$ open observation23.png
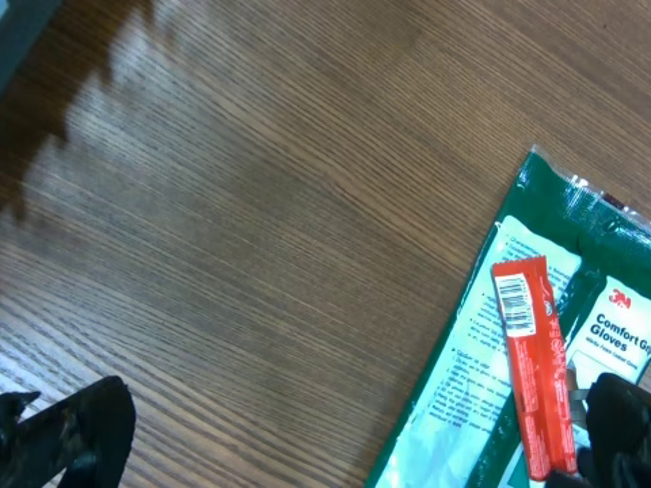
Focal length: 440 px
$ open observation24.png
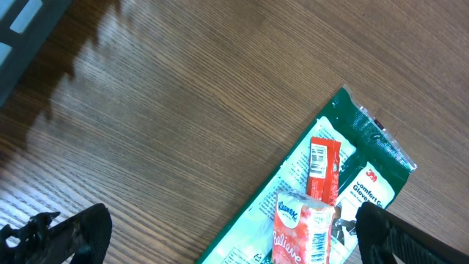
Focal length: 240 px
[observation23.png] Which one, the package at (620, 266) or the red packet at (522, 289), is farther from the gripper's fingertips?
the package
